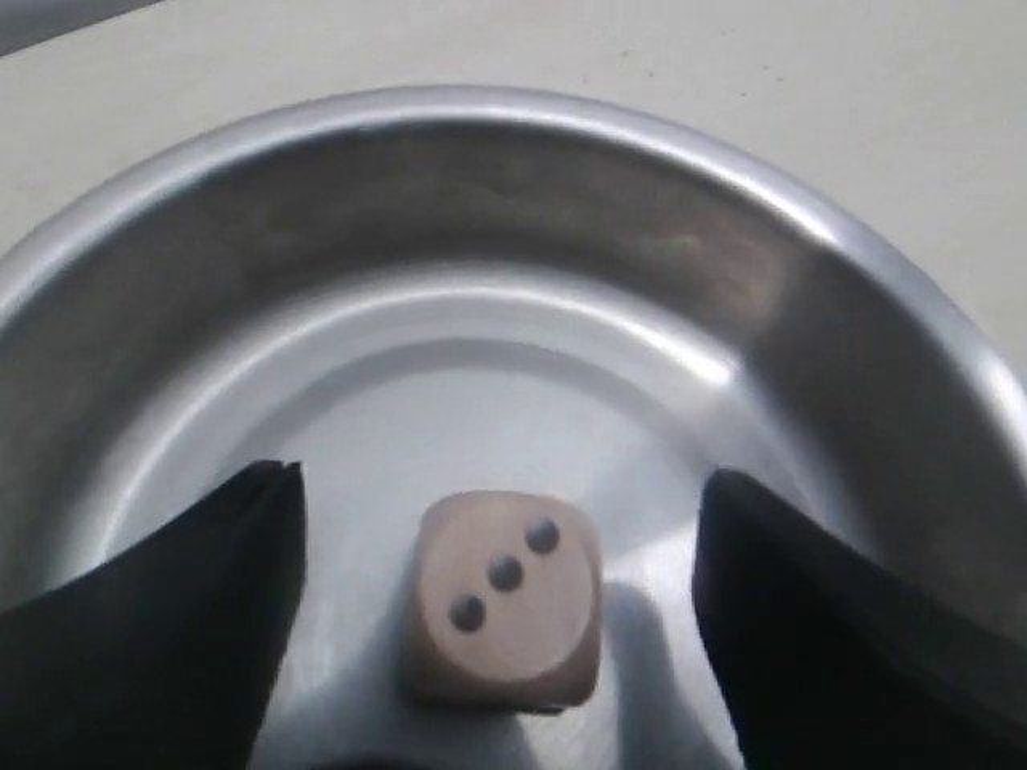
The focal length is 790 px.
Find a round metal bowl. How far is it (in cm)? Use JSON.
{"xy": [426, 295], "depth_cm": 17.3}
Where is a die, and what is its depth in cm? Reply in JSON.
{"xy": [501, 634], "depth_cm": 11.3}
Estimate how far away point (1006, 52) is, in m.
0.227
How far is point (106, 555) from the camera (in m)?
0.144
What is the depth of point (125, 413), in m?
0.149
